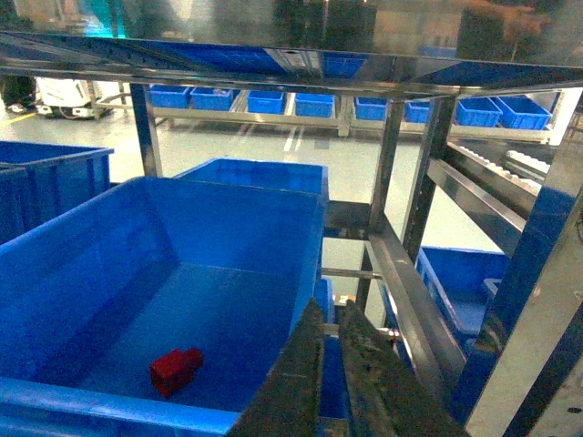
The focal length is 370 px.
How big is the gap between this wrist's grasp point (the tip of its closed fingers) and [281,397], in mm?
39

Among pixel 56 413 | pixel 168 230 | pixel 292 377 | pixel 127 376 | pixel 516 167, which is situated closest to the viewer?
pixel 292 377

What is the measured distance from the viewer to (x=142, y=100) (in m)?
0.96

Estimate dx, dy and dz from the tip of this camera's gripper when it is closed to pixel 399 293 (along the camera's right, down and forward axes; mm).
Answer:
(184, 103, 585)

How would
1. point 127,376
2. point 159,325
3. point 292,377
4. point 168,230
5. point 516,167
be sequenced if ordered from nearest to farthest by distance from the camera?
point 292,377, point 127,376, point 159,325, point 168,230, point 516,167

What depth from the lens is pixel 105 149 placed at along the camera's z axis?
1.05 m

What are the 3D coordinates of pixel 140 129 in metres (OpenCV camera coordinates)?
(-0.425, -0.266, 0.991)

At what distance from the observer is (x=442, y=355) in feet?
1.67

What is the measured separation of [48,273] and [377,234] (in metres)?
0.75

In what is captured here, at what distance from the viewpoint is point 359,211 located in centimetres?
104.1

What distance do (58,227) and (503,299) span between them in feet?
1.56

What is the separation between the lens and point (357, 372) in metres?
0.08

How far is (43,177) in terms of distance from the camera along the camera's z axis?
0.81m

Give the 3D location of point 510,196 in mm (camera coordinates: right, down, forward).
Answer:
(356, -52, 603)

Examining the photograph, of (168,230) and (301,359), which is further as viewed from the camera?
(168,230)

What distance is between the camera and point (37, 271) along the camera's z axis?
411 millimetres

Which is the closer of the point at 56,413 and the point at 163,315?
the point at 56,413

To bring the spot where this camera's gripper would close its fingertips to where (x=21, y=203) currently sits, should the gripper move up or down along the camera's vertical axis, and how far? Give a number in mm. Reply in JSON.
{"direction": "up", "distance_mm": 71}

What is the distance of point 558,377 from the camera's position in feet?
0.93

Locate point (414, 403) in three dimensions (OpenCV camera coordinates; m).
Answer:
(0.021, 0.031, 0.064)

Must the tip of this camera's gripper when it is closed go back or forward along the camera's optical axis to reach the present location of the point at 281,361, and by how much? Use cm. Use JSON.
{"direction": "back", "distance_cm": 2.7}

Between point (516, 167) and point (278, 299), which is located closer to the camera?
point (278, 299)

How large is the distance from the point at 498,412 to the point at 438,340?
0.22 m

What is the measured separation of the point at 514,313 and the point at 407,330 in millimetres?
340

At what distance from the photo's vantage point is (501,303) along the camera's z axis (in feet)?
0.92

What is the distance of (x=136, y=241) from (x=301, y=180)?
0.54 meters

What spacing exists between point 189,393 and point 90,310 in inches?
8.11
